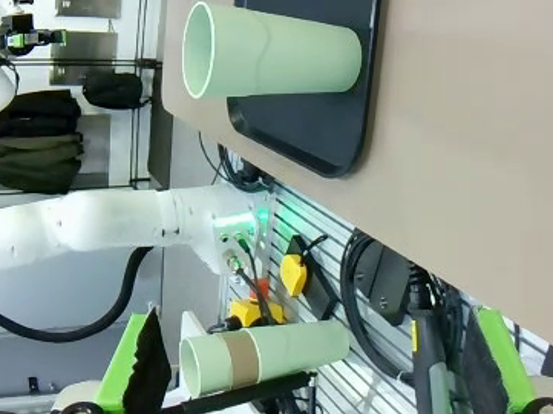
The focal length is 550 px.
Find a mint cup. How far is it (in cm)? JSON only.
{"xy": [242, 52], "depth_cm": 45.9}
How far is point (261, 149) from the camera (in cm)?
74.4
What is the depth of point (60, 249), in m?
0.915
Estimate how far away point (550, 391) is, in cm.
9.9
